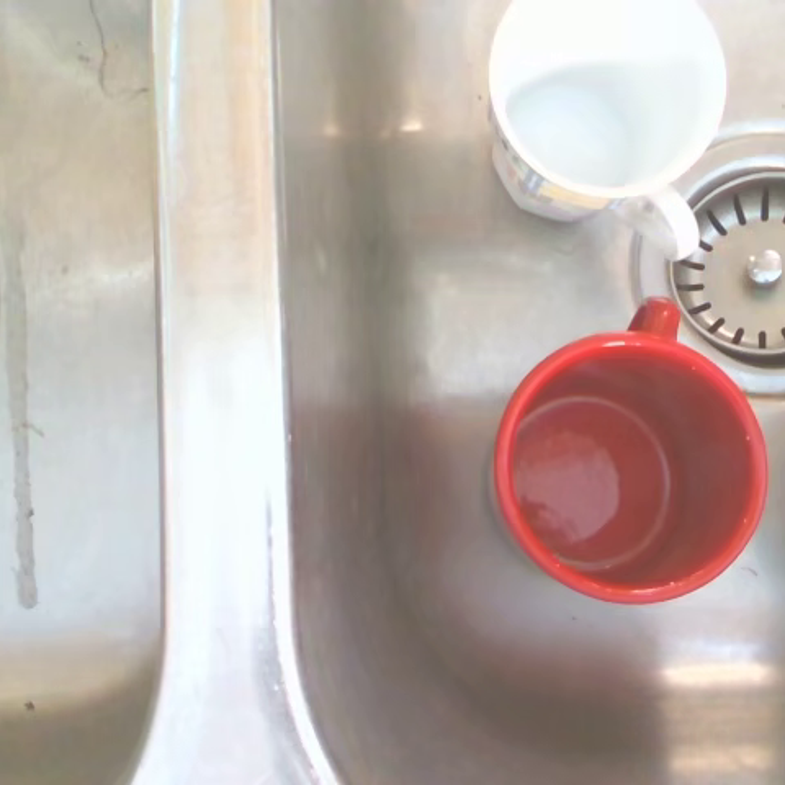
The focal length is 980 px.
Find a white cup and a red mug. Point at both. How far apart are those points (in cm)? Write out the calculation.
White cup: at (607, 97), depth ~ 40.6 cm
Red mug: at (633, 476), depth ~ 42.6 cm
Gap across the image ~ 15.9 cm
Depth gap = 42.6 - 40.6 = 2.0 cm
Distance = sqrt(gap across the image**2 + depth gap**2) = sqrt(15.9**2 + 2.0**2) = 16.0 cm
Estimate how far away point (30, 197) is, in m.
0.440
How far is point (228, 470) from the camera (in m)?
0.229
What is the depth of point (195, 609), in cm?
22.6
